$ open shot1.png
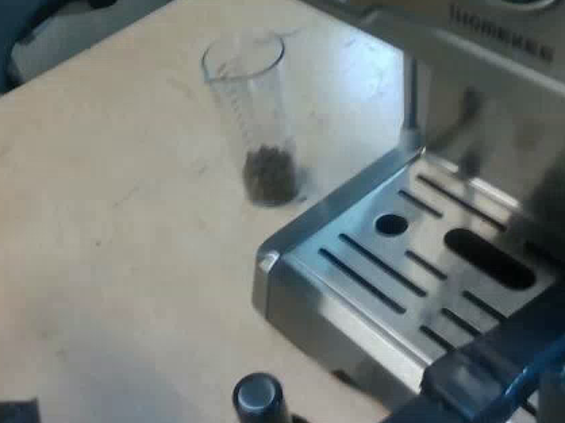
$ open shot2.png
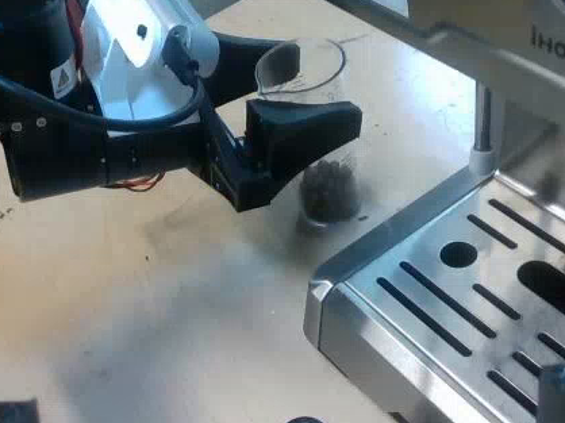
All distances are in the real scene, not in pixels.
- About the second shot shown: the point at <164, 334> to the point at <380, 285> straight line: 15.1 cm
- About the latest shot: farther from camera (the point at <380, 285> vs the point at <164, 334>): the point at <164, 334>
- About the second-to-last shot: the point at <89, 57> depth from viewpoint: 75.7 cm
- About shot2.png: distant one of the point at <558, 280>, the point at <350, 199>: the point at <350, 199>
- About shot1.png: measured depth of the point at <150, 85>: 71.1 cm
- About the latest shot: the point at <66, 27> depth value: 39.6 cm
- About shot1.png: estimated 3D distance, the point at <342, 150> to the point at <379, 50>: 12.4 cm
